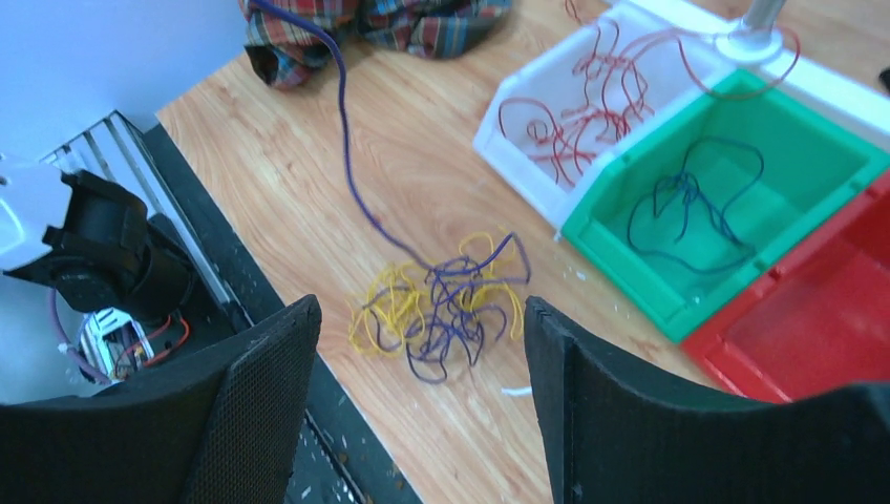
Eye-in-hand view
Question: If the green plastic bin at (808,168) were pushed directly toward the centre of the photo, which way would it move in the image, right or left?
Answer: left

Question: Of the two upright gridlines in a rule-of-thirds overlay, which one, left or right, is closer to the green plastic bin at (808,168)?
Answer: right

